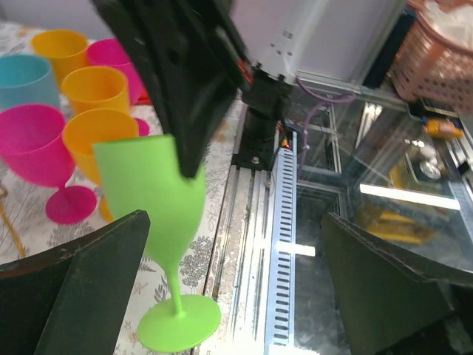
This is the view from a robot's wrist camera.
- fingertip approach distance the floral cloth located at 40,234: 127 mm
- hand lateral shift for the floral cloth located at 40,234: left by 288 mm
